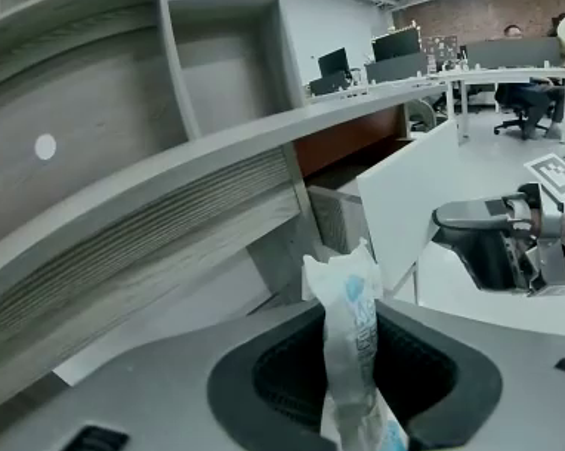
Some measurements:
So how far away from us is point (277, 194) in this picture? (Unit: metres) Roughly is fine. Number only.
0.2
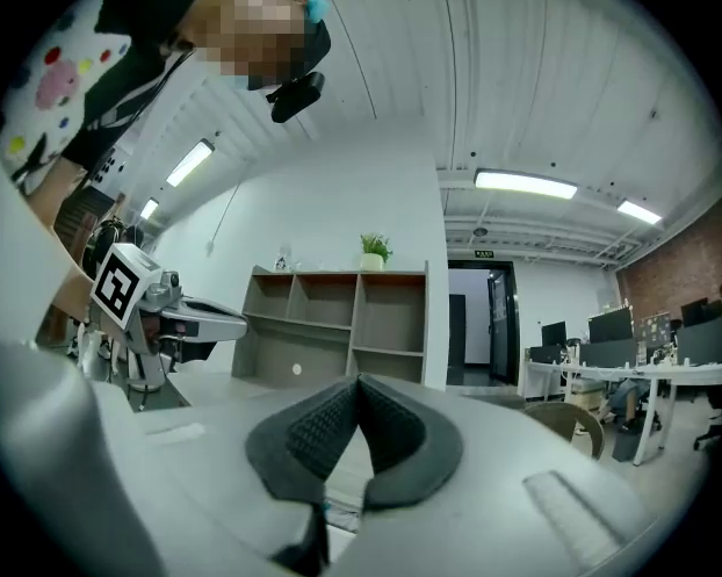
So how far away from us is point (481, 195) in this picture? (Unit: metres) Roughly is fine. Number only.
1.8
